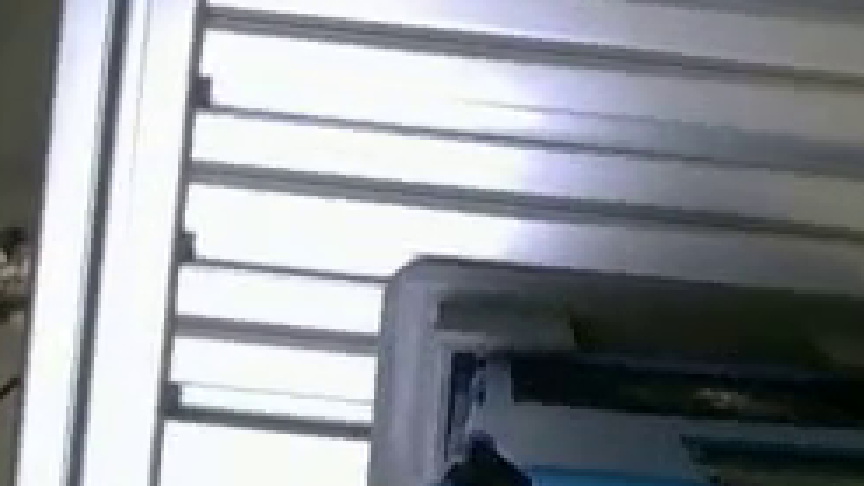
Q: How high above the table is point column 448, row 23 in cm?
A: Its height is 0.0 cm.
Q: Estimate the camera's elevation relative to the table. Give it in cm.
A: It's 35.4 cm up.
